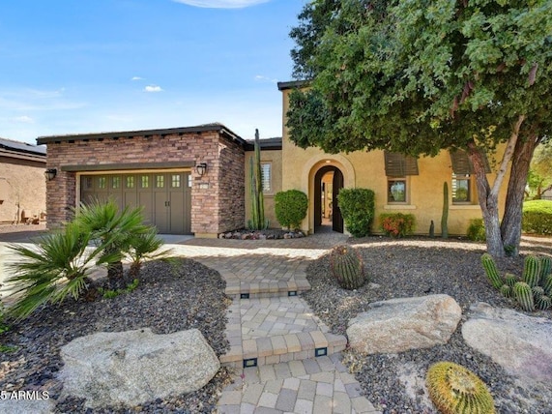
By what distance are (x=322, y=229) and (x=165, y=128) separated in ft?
26.4

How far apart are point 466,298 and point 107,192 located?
44.2ft

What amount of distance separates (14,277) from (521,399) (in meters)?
5.56

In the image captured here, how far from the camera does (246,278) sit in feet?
16.6

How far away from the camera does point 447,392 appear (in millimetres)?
2185

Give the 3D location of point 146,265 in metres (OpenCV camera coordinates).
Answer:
(-2.65, 1.20, 5.62)

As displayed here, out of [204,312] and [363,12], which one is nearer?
[204,312]

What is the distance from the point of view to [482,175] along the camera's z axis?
5.84 meters

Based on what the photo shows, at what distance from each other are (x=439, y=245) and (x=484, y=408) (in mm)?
6109

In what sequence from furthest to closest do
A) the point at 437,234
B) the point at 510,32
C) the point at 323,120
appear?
the point at 437,234 → the point at 323,120 → the point at 510,32

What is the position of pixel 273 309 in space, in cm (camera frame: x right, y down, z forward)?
(-4, 154, 404)

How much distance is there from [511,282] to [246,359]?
12.6ft

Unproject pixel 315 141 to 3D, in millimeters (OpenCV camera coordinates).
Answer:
(1019, -1655, 6743)

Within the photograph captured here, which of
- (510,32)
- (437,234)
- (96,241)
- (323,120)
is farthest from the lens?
(437,234)

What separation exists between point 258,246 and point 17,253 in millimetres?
5848

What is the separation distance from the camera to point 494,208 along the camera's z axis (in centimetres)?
564

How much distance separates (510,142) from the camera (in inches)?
211

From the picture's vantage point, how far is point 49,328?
3.42m

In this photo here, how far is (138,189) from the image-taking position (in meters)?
11.9

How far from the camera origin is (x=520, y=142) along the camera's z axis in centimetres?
603

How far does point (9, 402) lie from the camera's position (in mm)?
2286

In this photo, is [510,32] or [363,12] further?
[363,12]
